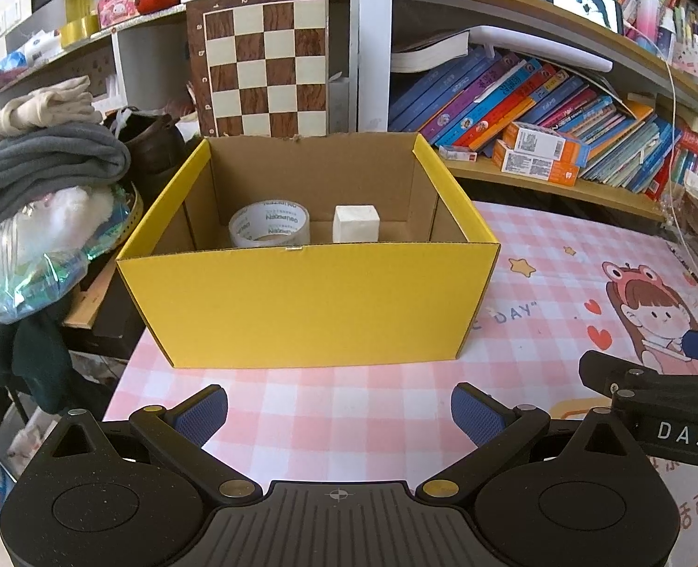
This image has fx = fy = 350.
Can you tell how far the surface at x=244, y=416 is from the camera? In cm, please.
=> 23.3 cm
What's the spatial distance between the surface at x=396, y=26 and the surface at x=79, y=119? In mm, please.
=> 585 mm
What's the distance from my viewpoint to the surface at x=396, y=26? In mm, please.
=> 551 mm
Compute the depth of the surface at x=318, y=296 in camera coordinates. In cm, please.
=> 21.4 cm
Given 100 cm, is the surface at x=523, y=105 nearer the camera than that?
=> Yes
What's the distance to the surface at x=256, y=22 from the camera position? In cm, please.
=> 26.7 cm
